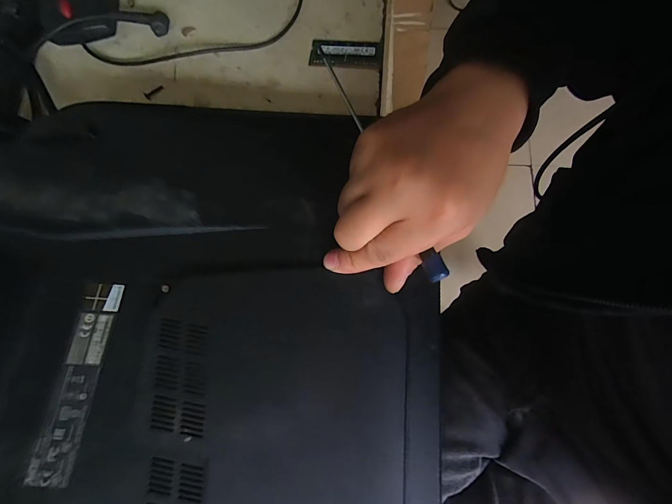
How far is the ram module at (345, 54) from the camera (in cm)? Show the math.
Opposite edges: (310, 52), (382, 56)
Actual size ≈ 6.5 cm
Apparent size = √((382 - 310)² + (56 - 52)²) = 72 px
Focal length ≈ 350 px
Distance = focal length · actual size / apparent size = 350 · 6.5 / 72 = 31.6 cm
